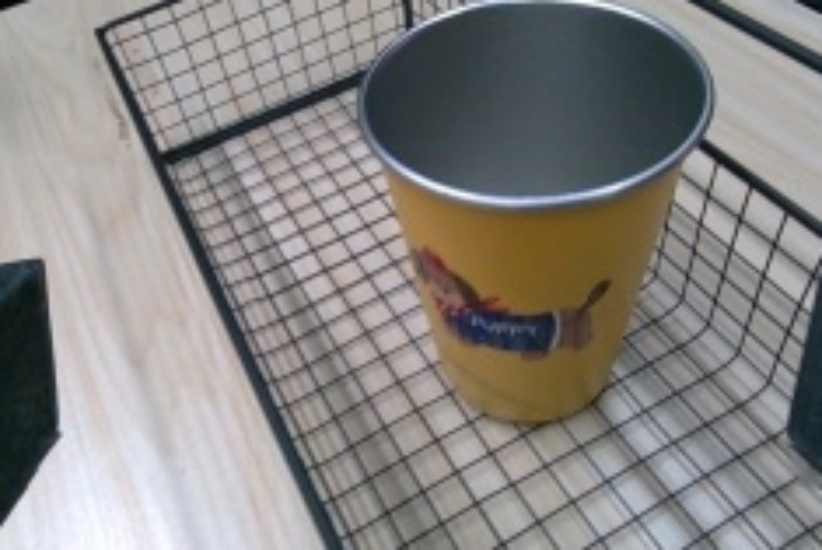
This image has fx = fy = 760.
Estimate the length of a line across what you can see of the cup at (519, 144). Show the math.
Actual size ≈ 11.2 cm
Edges: (437, 353), (576, 1)
Size in the image = sqrt((576 - 437)^2 + (353 - 1)^2) = 378 px
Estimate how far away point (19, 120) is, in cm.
42.8
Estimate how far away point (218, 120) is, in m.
0.395
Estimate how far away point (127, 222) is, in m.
0.352
